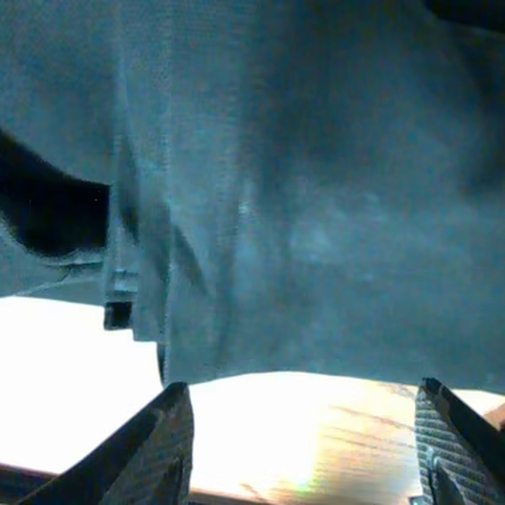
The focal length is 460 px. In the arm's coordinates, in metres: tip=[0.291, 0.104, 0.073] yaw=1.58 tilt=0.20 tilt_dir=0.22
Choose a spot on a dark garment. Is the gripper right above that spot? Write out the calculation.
Dark garment: pixel (364, 188)
Where the gripper would land: (292, 218)
Error right in the image ≈ 0.024 m
Error up in the image ≈ 0.012 m
Image right, in the arm's axes = (cos(yaw), sin(yaw)) = (cos(1.58), sin(1.58)) = (-0.009, 1.000)
Image up, in the arm's axes = (-sin(yaw), cos(yaw)) = (-1.000, -0.009)
Move = error right * image right + error up * image up = 0.024 * (-0.009, 1.000) + 0.012 * (-1.000, -0.009) = (-0.012, 0.024) m
New position = tip + move = (0.291, 0.104) + (-0.012, 0.024) = (0.279, 0.128) m
Length of the move = sqrt((-0.012)^2 + 0.024^2) = 0.027 m
Lined up (within 0.02 m)? 0.027 >= 0.02, so no
